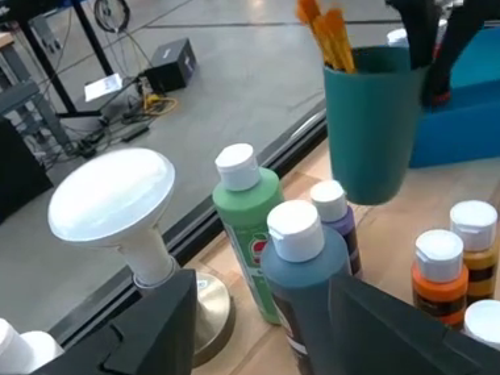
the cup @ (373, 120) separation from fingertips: 260 mm
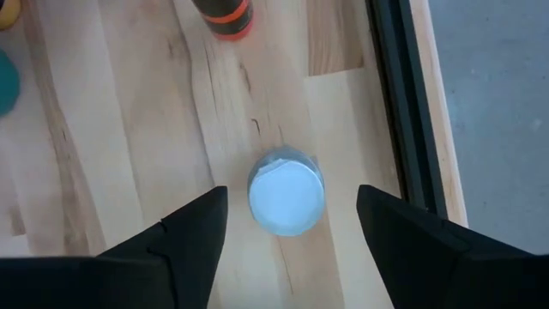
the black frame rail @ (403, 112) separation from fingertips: 107 mm
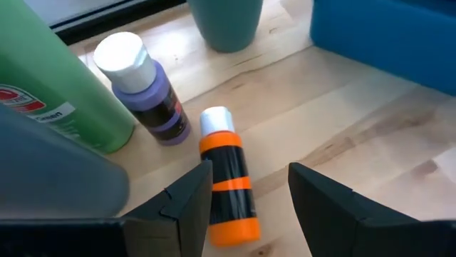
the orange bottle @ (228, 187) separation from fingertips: 48 mm
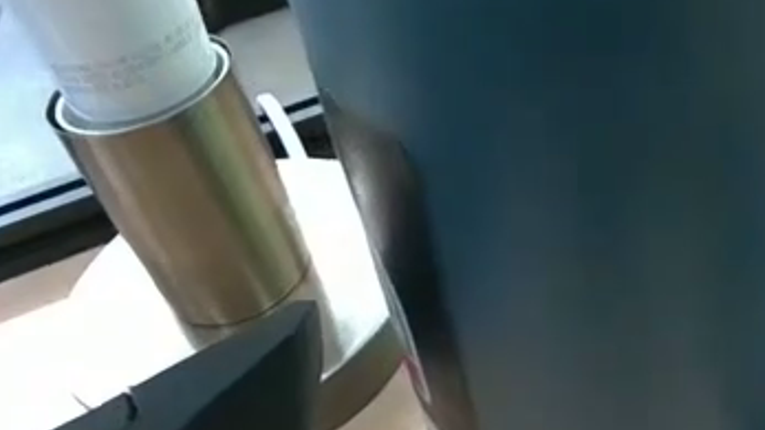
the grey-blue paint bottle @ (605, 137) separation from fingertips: 63 mm
